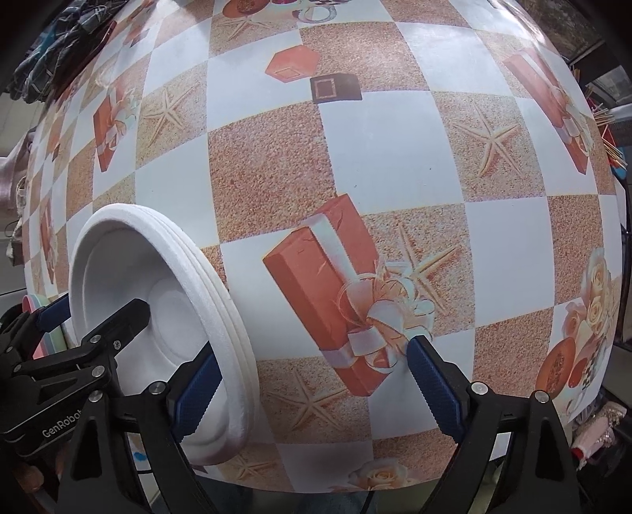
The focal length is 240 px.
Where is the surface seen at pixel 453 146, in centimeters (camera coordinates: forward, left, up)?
(9.8, -6.8, 6.2)

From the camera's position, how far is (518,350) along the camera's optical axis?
0.103m

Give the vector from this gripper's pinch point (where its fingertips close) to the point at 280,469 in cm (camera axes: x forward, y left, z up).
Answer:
(0.5, 2.9, -11.1)

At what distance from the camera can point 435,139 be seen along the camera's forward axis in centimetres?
9.9

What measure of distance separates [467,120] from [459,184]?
1.57 inches

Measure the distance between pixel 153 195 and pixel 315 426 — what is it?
17.3cm

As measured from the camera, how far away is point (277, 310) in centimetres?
12.0

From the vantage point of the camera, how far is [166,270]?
0.114 m

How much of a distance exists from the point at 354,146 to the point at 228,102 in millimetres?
78

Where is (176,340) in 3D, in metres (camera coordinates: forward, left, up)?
(0.122, 0.083, -0.042)

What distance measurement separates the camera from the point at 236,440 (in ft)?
0.231

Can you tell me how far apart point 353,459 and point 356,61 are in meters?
0.243

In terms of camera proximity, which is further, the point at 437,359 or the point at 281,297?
the point at 281,297

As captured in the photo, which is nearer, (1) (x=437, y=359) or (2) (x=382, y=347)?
(1) (x=437, y=359)

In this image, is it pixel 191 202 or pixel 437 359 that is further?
pixel 191 202

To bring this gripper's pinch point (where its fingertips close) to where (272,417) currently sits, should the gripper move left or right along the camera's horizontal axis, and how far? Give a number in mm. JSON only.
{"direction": "left", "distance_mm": 29}

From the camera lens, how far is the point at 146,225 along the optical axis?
0.210 feet

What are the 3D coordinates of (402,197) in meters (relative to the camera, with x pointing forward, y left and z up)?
(0.105, -0.039, 0.033)

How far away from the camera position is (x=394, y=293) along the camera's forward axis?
0.111m

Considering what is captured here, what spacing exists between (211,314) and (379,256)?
0.077m

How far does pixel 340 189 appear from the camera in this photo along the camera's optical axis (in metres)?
0.108

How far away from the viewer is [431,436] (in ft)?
0.384

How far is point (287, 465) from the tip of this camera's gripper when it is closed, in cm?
10.7

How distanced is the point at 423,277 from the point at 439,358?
0.040 metres

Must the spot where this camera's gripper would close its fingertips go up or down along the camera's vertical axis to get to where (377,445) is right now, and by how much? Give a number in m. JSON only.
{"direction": "down", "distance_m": 0.075}
